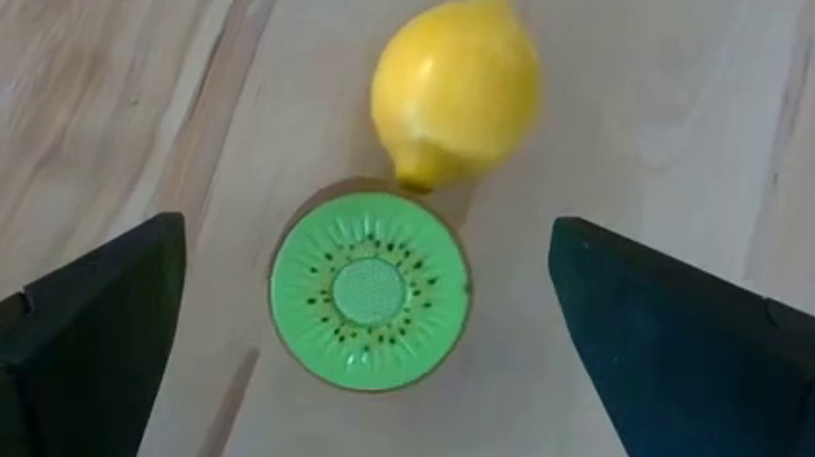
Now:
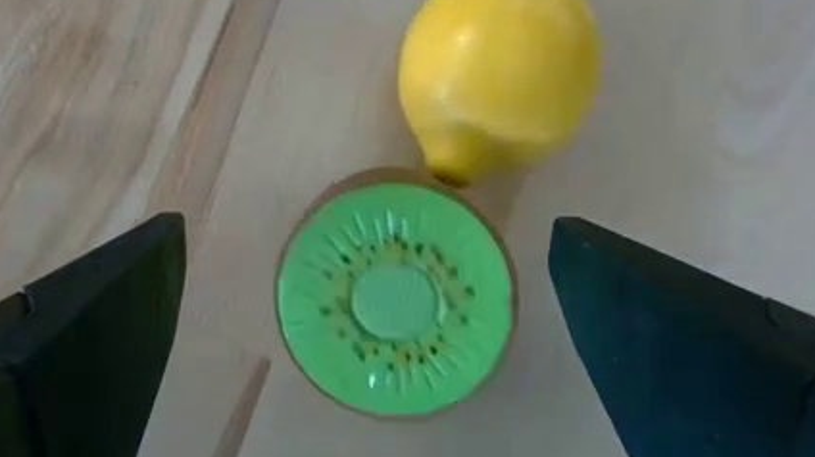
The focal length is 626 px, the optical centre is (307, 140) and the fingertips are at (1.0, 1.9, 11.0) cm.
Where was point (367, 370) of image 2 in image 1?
[346, 351]
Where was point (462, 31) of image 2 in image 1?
[425, 63]
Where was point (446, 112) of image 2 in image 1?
[412, 131]
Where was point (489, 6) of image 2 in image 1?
[447, 42]
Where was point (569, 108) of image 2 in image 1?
[515, 128]
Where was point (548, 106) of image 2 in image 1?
[498, 127]
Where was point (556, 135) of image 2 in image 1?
[504, 150]
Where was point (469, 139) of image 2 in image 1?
[432, 154]
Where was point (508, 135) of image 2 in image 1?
[464, 151]
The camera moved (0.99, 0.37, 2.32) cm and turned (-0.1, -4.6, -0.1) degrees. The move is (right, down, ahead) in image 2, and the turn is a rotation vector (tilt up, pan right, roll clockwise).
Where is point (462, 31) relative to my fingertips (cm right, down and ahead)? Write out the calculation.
Same point in image 1: (425, 63)
Lens distortion: small
Corrected for the turn = (425, 63) rotated by (0.1, 4.6, 0.1) degrees = (478, 61)
Shift in y = 61 - 31 = 30 px
Pixels from centre = 61 - 140 = -79 px
Depth = (focal length * move down - pixels from centre * move ahead) / shift = (626 * 0.37 - (-79) * 2.32) / 30 = (231.62 - (-183.28)) / 30 = 414.9 / 30 = 13.8 cm
Right of the camera = (x - centre x) * depth / focal length = (462 - 307) * 13.8 / 626 = 3.4 cm
Down from the camera = (y - centre y) * depth / focal length = (31 - 140) * 13.8 / 626 = -2.4 cm
Offset = (right, down, depth) - fingertips = (3.4, -2.4, 13.8) - (1.0, 1.9, 11.0) = (2.4, -4.3, 2.8) cm
Between the fingers? no
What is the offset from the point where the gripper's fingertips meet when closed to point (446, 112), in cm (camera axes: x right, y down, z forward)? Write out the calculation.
Same point in image 1: (412, 131)
Lens distortion: small
Corrected for the turn = (412, 131) rotated by (0.1, 4.6, 0.1) degrees = (465, 130)
Shift in x = 465 - 446 = 19 px
Pixels from centre = 465 - 307 = 158 px
Depth = (focal length * move right - pixels from centre * move ahead) / shift = (626 * 0.99 - 158 * 2.32) / 19 = (619.74 - 366.56) / 19 = 253.18 / 19 = 13.3 cm
Right of the camera = (x - centre x) * depth / focal length = (446 - 307) * 13.3 / 626 = 3.0 cm
Down from the camera = (y - centre y) * depth / focal length = (112 - 140) * 13.3 / 626 = -0.6 cm
Offset = (right, down, depth) - fingertips = (3.0, -0.6, 13.3) - (1.0, 1.9, 11.0) = (2.0, -2.5, 2.3) cm
Between the fingers? no
